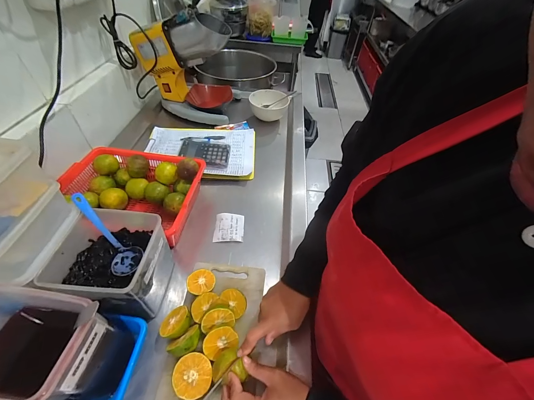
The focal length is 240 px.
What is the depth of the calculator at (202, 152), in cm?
71.8
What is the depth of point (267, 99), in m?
0.858
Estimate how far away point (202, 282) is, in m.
0.459
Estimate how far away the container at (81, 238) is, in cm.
42.5
